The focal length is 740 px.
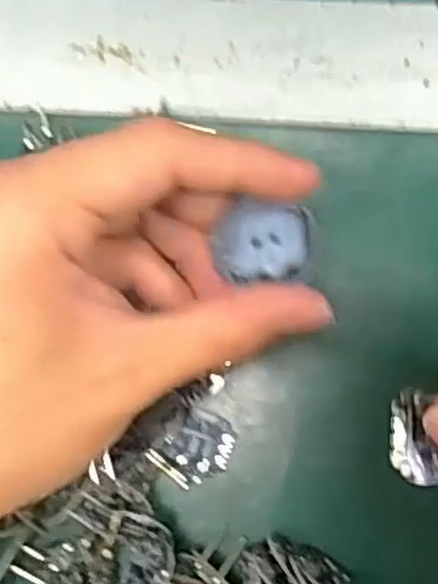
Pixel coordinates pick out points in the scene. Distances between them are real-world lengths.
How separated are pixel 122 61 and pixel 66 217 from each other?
14.3 centimetres

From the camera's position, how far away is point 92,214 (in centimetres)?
16.7

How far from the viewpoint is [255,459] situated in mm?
269

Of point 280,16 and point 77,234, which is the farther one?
point 280,16

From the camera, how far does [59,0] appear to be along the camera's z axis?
0.950ft

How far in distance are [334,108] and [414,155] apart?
0.114ft

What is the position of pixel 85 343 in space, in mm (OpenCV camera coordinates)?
(-30, 12, 172)

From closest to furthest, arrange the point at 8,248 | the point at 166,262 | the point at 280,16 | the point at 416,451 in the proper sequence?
the point at 8,248
the point at 416,451
the point at 166,262
the point at 280,16

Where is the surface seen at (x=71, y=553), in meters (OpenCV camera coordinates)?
(-0.049, 0.088, 0.253)

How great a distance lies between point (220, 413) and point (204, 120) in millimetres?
110

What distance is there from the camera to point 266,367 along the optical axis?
0.886 ft

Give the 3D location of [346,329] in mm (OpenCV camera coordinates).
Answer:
(46, 14, 267)

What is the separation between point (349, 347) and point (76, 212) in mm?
135

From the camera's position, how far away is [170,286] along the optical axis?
0.711 ft

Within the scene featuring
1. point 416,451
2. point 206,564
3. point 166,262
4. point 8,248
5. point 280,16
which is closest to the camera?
point 8,248

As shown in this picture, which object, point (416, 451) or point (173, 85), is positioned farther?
point (173, 85)

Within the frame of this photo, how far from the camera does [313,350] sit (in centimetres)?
26.9

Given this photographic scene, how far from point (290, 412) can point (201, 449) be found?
1.38 inches

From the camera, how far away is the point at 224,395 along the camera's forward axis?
27.0cm

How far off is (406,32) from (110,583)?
22.5 cm

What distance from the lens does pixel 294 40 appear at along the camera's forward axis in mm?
279

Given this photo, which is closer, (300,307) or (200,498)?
(300,307)

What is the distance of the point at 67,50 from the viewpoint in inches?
11.29
